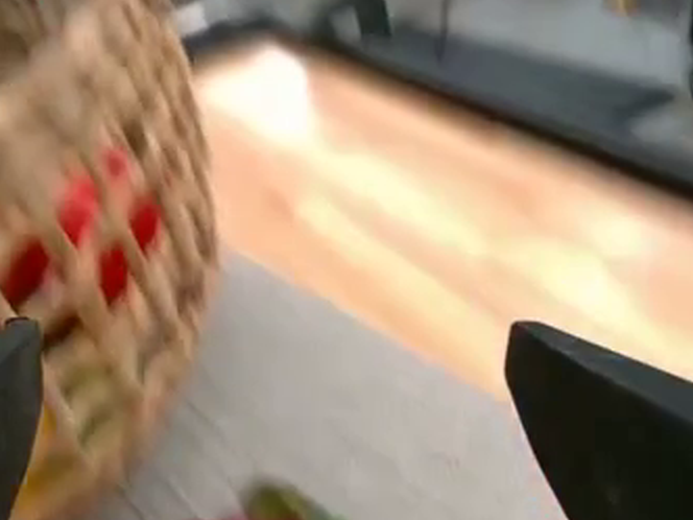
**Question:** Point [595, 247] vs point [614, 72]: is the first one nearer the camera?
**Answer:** yes

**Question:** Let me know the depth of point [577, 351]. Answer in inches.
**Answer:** roughly 3.9 inches

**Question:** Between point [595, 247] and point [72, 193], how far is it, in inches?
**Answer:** roughly 10.3 inches

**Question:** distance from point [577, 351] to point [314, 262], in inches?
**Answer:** roughly 10.9 inches

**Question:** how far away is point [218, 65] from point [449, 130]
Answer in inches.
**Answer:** roughly 11.5 inches

